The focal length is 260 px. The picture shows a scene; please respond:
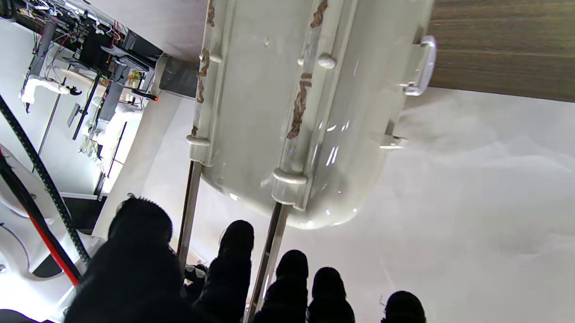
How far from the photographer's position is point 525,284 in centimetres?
33.4

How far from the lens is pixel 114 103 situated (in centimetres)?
231.0

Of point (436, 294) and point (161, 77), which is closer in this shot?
point (436, 294)

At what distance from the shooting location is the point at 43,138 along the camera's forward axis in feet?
10.88

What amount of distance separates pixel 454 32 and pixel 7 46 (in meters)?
4.31

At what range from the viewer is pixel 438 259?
387 mm

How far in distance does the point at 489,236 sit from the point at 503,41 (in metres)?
0.26

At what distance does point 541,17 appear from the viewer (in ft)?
0.91

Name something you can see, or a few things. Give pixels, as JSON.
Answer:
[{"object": "small side grab handle", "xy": [420, 66]}]

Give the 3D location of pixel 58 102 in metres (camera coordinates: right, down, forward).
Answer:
(-3.019, -0.779, 3.261)

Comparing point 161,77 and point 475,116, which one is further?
point 161,77

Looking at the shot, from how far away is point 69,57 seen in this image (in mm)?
3005

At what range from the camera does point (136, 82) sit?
2653 mm

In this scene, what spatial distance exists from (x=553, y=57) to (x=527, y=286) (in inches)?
11.18

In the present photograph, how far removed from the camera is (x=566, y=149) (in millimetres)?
359

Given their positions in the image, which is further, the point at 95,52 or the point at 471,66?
the point at 95,52

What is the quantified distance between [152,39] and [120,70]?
183.0 centimetres

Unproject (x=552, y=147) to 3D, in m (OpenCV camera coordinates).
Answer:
(0.367, -0.019, 0.367)
